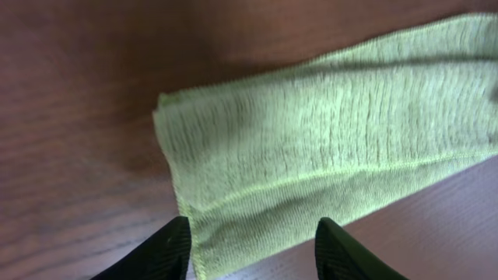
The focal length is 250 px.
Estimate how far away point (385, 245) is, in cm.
20.8
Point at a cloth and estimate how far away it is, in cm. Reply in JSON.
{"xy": [303, 143], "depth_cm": 17.0}
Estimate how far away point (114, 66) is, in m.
0.147
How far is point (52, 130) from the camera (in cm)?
13.8
